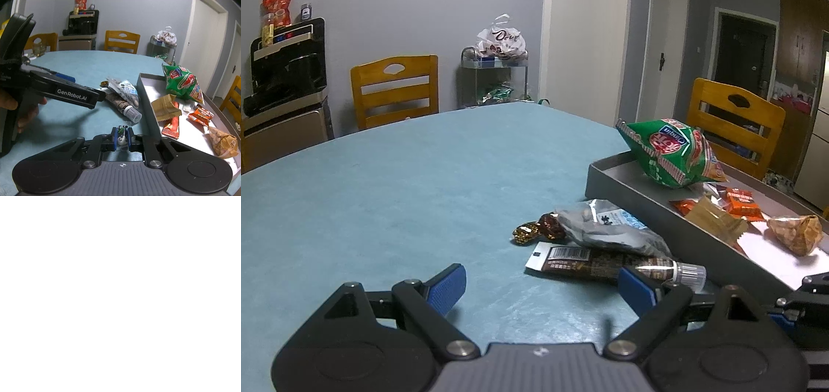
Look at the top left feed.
<question>Calculate the distance from the green crisp bag at 182,82 to the grey tray at 148,104.
[a] 18.5 centimeters
[b] 12.0 centimeters</question>
<answer>[b] 12.0 centimeters</answer>
<question>Quick one: depth of the spot at pixel 190,148?
[a] 3.5 centimeters
[b] 6.5 centimeters
[c] 1.8 centimeters</question>
<answer>[b] 6.5 centimeters</answer>
<question>Need depth of the green crisp bag at 182,82 from the camera.
[a] 17.2 centimeters
[b] 24.1 centimeters</question>
<answer>[b] 24.1 centimeters</answer>
<question>What's the distance to the grey tray at 148,104 from the camera position?
[a] 19.8 centimeters
[b] 39.5 centimeters
[c] 156.9 centimeters
[d] 78.7 centimeters</question>
<answer>[a] 19.8 centimeters</answer>
<question>From the camera, how far is the spot at pixel 205,173?
[a] 3.9 centimeters
[b] 1.8 centimeters
[c] 8.4 centimeters</question>
<answer>[a] 3.9 centimeters</answer>
